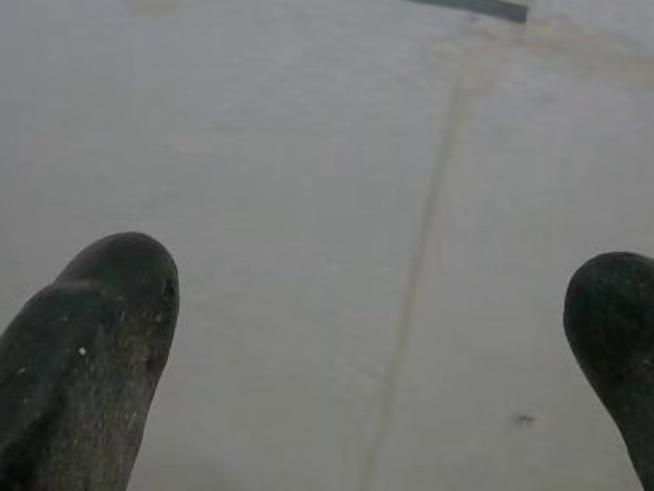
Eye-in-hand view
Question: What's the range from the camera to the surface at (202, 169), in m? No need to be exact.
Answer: 0.51

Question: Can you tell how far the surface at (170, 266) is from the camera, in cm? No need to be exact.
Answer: 10

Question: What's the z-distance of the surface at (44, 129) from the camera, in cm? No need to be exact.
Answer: 51

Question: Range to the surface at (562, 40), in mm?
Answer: 427

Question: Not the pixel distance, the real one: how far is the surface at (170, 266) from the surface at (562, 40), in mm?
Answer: 402

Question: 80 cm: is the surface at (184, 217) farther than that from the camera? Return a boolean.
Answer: False

